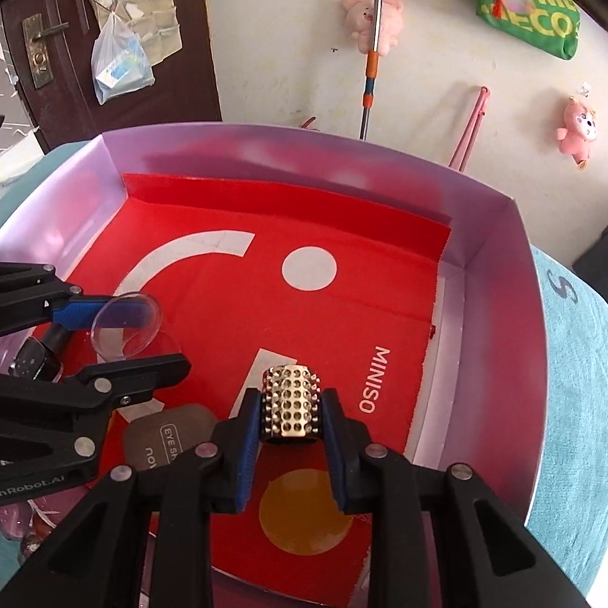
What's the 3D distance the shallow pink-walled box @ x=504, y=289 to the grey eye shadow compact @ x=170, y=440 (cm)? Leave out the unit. 16.6
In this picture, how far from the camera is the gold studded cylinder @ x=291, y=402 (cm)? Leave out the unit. 10.7
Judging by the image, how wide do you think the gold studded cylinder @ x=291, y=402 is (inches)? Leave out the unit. 0.9
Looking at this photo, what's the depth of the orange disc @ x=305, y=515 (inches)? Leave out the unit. 3.6
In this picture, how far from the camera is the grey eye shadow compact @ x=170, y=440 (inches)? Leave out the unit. 4.2
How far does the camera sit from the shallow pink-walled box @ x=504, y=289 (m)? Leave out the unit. 0.108
